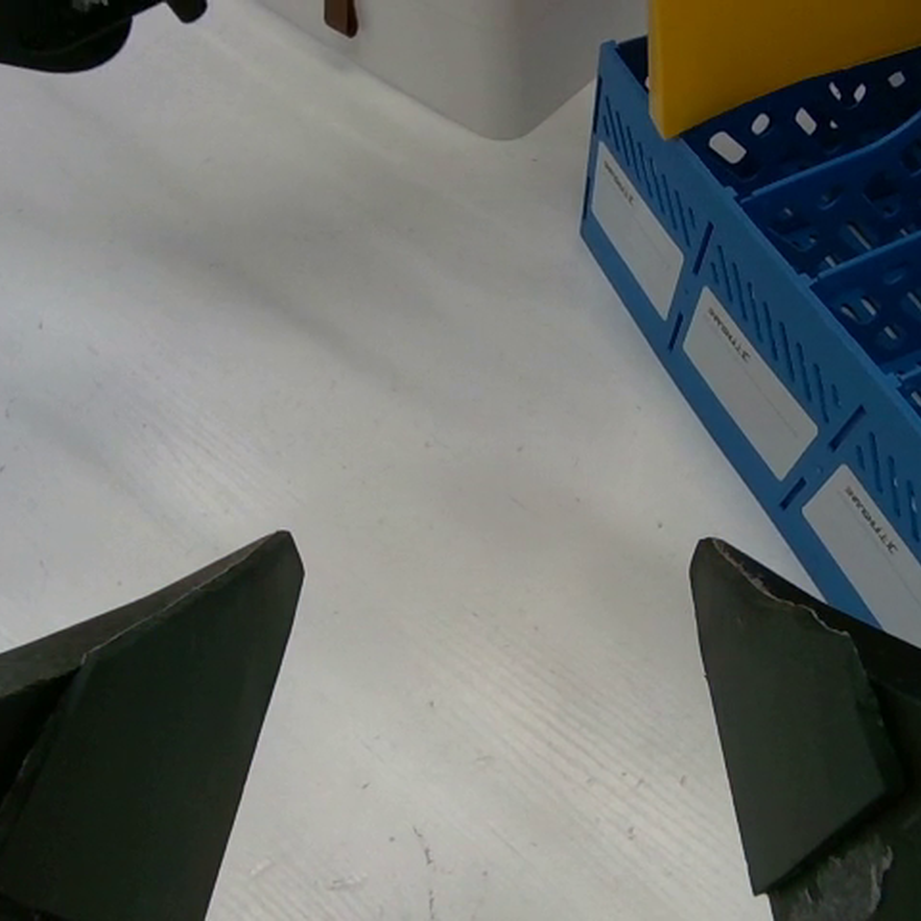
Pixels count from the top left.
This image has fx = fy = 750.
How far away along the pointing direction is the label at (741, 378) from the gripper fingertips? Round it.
Estimated 0.17 m.
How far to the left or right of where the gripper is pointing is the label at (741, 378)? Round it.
0.11 m right or so.
